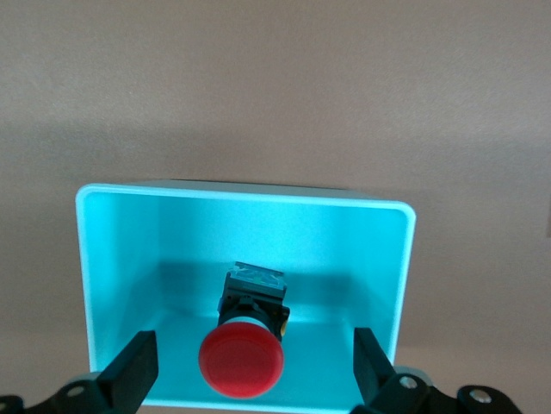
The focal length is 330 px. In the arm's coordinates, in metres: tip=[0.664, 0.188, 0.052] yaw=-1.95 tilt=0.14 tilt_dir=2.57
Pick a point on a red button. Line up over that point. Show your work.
Red button: at (245, 341)
Spot straight below the gripper: (257, 337)
Gap right in the picture: about -0.002 m
Gap up in the picture: about 0.011 m
Picture right, in the arm's axes = (cos(yaw), sin(yaw)) = (cos(-1.95), sin(-1.95)) = (-0.370, -0.929)
Picture up, in the arm's axes = (-sin(yaw), cos(yaw)) = (0.929, -0.370)
Move = gap right * picture right + gap up * picture up = -0.002 * (-0.370, -0.929) + 0.011 * (0.929, -0.370) = (0.011, -0.002) m
Goal = tip + move = (0.664, 0.188) + (0.011, -0.002) = (0.675, 0.186) m
Distance to move = sqrt(0.011^2 + (-0.002)^2) = 0.011 m
Lined up before moving (within 0.02 m)? 0.011 < 0.02, so yes
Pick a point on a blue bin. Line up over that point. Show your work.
Blue bin: at (400, 260)
Spot straight below the gripper: (257, 337)
Gap right in the picture: about 0.065 m
Gap up in the picture: about 0.042 m
Picture right, in the arm's axes = (cos(yaw), sin(yaw)) = (cos(-1.95), sin(-1.95)) = (-0.370, -0.929)
Picture up, in the arm's axes = (-sin(yaw), cos(yaw)) = (0.929, -0.370)
Move = gap right * picture right + gap up * picture up = 0.065 * (-0.370, -0.929) + 0.042 * (0.929, -0.370) = (0.015, -0.076) m
Goal = tip + move = (0.664, 0.188) + (0.015, -0.076) = (0.679, 0.112) m
Distance to move = sqrt(0.015^2 + (-0.076)^2) = 0.077 m
Lined up before moving (within 0.02 m)? 0.077 >= 0.02, so no
